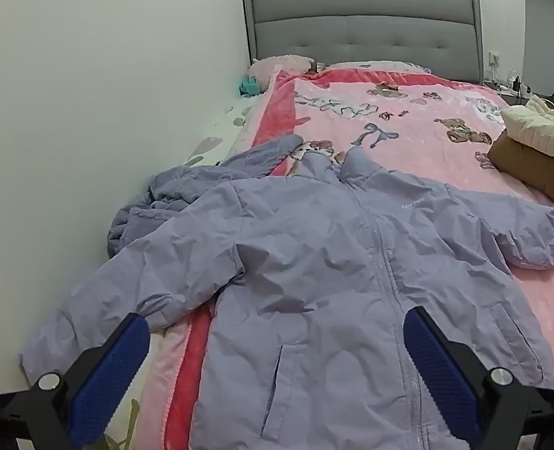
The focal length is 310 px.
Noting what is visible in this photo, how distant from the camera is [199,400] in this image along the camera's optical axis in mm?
341

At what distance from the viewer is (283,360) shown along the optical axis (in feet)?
1.269

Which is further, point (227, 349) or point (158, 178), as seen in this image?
point (158, 178)

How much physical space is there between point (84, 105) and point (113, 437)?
64.2 centimetres

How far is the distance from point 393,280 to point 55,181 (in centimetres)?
62.9

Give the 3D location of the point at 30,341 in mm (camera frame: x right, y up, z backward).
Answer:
(-429, -201, -390)

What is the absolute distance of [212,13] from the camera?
3.866ft

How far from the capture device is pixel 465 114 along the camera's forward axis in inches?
41.49

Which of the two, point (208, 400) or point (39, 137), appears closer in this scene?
point (208, 400)

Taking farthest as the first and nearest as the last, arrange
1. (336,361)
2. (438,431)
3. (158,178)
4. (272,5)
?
(272,5)
(158,178)
(336,361)
(438,431)

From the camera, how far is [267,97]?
51.09 inches

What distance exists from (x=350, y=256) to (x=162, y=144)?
689mm

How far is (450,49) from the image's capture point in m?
1.599

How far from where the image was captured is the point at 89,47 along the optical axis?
520 millimetres

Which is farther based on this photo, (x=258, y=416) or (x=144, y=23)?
(x=144, y=23)

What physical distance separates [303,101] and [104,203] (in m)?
0.944

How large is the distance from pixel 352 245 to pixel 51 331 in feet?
1.726

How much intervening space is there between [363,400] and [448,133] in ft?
3.015

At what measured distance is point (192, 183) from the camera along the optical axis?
2.408 feet

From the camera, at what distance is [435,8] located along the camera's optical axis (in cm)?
148.9

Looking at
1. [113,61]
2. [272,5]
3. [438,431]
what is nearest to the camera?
[438,431]

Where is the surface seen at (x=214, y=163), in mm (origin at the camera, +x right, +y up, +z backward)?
(-210, 205, -1018)

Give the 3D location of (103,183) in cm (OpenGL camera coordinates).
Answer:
(-39.9, 9.6, -63.6)
